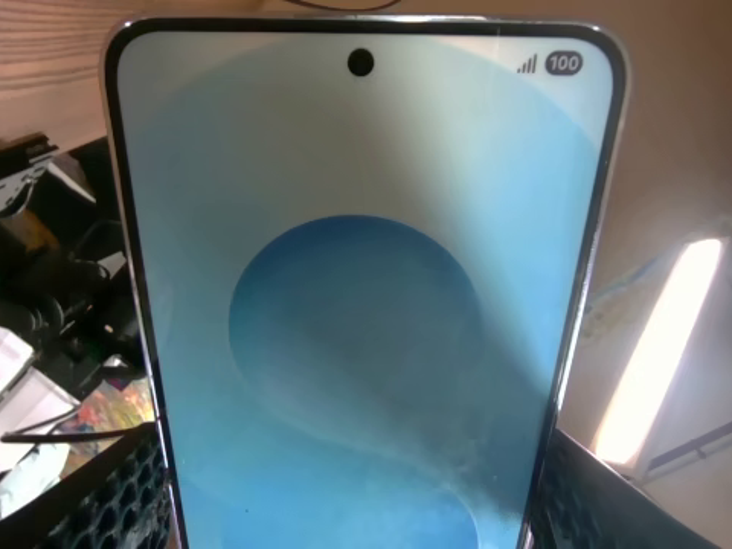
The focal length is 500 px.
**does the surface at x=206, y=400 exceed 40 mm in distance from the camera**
yep

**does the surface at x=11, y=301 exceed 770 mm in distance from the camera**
nope

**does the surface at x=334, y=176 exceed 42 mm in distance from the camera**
yep

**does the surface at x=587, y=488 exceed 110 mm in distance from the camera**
nope

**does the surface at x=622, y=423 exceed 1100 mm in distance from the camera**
yep

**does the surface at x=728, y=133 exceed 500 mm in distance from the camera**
yep

